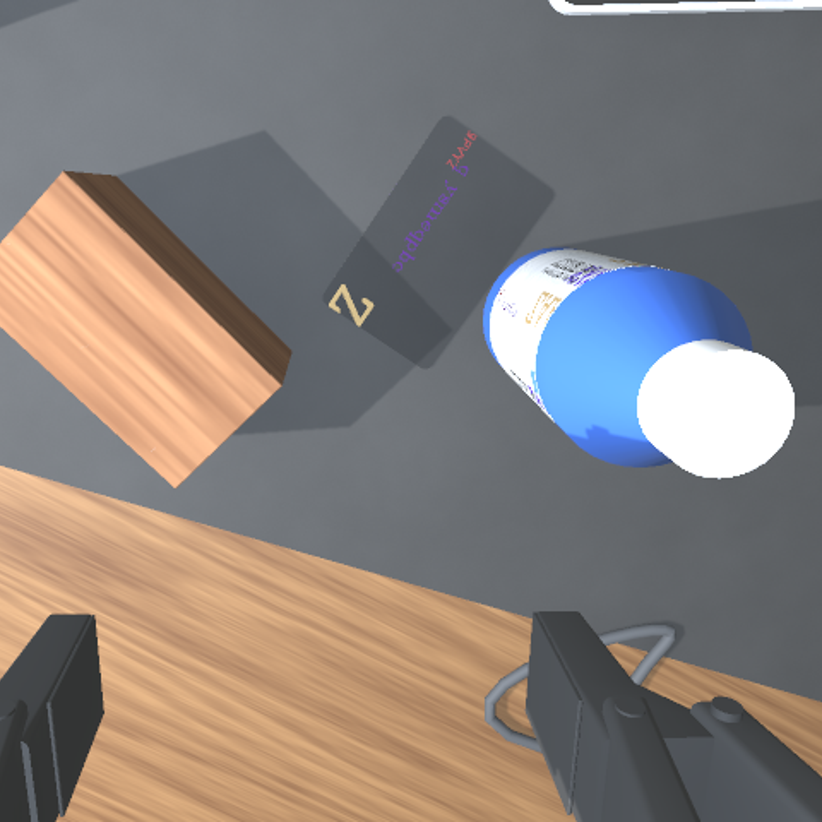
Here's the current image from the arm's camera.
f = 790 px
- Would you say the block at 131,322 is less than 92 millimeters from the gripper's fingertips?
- No
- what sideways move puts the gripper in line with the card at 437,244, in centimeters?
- Around 5 centimeters to the right.
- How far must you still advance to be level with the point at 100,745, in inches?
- Close to 7 inches.
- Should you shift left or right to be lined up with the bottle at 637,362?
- Easy: right.
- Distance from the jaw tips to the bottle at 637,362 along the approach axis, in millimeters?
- It's 53 millimeters.
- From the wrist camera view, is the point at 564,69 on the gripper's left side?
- No
